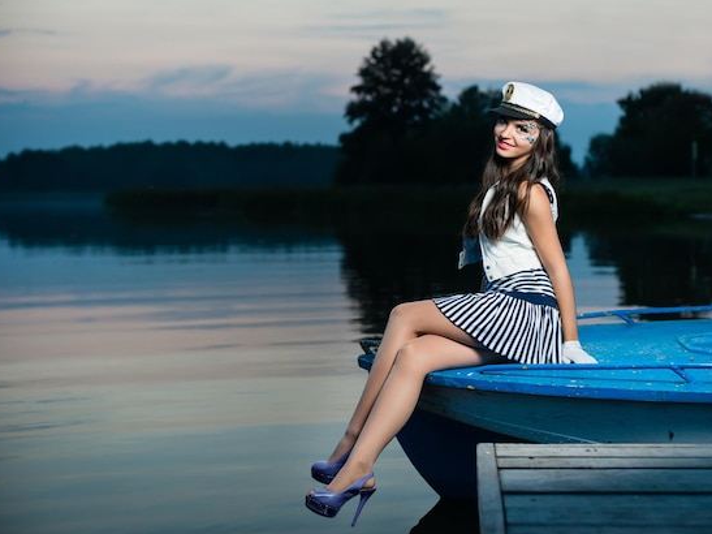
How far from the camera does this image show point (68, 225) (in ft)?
161

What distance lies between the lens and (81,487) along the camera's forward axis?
19.7ft

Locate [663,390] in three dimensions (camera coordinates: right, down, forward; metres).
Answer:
(1.15, 0.46, 4.70)

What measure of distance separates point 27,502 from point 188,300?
924cm

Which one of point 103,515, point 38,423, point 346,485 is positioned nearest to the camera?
point 346,485

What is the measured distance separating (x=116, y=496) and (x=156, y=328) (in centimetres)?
640

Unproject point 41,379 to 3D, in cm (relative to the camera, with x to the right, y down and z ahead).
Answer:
(-229, 82, 916)

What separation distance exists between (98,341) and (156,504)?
5.70 meters

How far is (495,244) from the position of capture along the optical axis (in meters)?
5.19

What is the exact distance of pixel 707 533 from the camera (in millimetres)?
3469

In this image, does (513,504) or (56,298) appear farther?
(56,298)

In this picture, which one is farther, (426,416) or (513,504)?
(426,416)

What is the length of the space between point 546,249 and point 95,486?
2.49 m

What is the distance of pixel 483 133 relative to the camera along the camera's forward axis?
64.4m

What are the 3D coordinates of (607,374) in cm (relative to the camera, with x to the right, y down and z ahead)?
(99, 42, 494)

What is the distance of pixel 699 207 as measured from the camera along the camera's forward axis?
43.4 m

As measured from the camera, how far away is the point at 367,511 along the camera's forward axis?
5547 mm

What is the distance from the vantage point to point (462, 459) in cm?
535

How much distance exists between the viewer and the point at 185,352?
10286mm

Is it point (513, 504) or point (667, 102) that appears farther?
point (667, 102)

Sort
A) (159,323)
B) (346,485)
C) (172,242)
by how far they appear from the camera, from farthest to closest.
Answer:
(172,242)
(159,323)
(346,485)

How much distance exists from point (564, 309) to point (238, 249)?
21.6 metres

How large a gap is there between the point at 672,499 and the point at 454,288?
11606 mm
